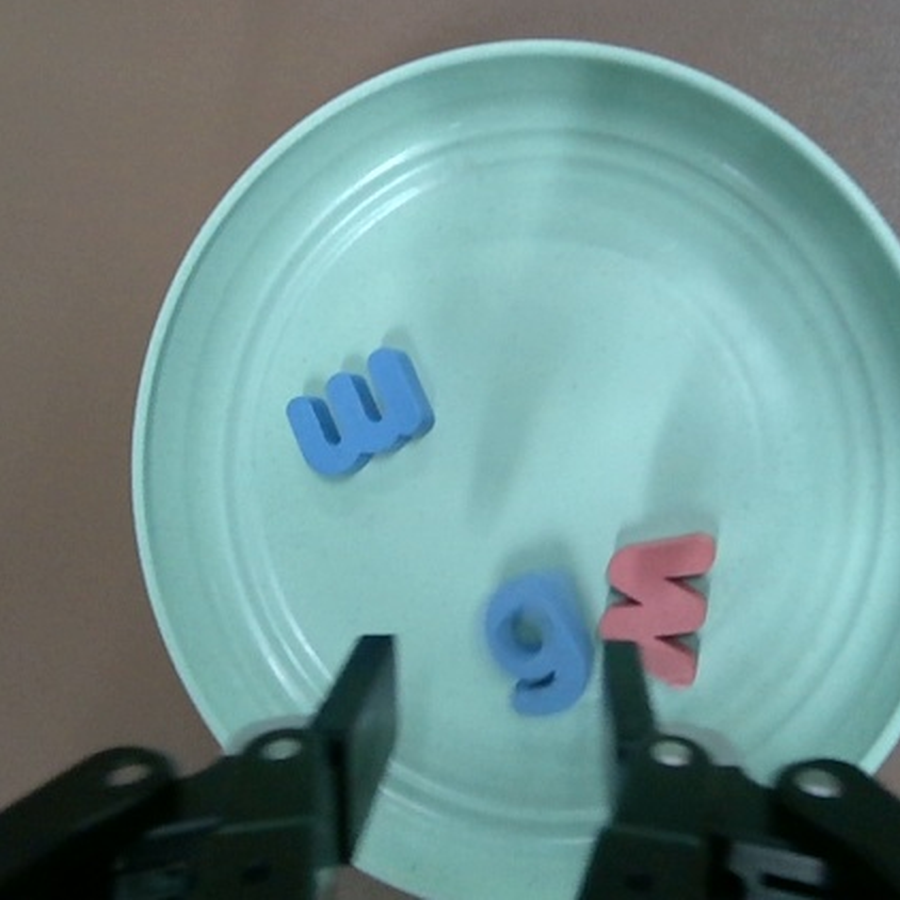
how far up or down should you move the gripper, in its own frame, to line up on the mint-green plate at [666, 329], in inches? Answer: It's 3.0 inches up.
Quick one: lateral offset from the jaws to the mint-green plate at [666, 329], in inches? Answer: My estimate is 1.5 inches to the right.
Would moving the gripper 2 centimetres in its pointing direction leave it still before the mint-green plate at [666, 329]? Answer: yes
